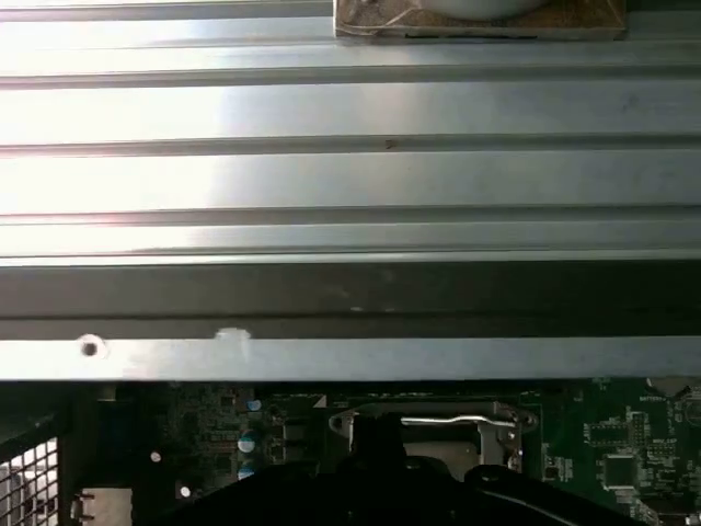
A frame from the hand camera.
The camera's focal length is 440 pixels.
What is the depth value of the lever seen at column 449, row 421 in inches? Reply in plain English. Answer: The lever seen at column 449, row 421 sits about 8.4 inches away.
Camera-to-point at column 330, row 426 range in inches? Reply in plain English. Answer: Approximately 8.5 inches.
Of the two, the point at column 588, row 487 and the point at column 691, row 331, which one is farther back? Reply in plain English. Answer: The point at column 588, row 487, I'd say.
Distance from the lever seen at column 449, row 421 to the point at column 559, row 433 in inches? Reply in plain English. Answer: About 2.2 inches, straight-line.
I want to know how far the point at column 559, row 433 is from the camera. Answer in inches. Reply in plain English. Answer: 8.4 inches.
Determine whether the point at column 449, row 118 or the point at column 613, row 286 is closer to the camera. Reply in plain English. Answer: Should be the point at column 613, row 286.
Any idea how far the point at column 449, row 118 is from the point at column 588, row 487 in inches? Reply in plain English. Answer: approx 8.1 inches
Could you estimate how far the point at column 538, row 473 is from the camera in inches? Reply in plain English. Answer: The depth is 8.4 inches.
